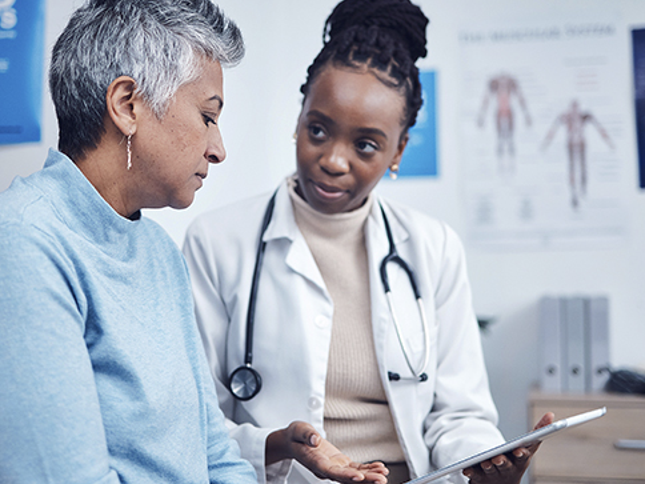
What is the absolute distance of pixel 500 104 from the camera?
2.62 metres

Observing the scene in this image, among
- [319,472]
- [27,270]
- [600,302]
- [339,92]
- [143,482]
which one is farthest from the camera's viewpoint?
[600,302]

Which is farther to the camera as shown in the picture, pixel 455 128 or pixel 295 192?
pixel 455 128

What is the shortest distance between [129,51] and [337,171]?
50 centimetres

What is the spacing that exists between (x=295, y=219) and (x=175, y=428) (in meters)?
0.59

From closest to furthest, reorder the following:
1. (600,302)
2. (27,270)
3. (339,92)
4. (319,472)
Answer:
(27,270) < (319,472) < (339,92) < (600,302)

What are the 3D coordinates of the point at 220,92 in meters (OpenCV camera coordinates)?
(-0.15, -0.22, 0.99)

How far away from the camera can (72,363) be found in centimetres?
73

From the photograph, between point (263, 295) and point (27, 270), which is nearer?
point (27, 270)

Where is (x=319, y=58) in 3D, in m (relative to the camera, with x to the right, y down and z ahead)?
(-0.01, -0.37, 1.35)

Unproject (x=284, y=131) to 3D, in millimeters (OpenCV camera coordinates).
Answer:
(-156, -455, 2756)

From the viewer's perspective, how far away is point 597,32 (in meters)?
2.56

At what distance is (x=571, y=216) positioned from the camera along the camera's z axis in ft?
8.41

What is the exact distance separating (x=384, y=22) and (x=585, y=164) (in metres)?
1.47

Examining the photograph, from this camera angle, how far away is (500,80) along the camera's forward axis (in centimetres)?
262

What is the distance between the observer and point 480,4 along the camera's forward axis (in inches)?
104

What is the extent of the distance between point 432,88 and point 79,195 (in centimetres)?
203

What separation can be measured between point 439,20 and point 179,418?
2175 mm

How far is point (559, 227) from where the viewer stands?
2.57 metres

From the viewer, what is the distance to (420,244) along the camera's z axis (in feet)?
4.62

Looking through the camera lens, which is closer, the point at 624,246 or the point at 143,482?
the point at 143,482

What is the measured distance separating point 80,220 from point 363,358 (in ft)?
2.11

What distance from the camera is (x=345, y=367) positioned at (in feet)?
4.25
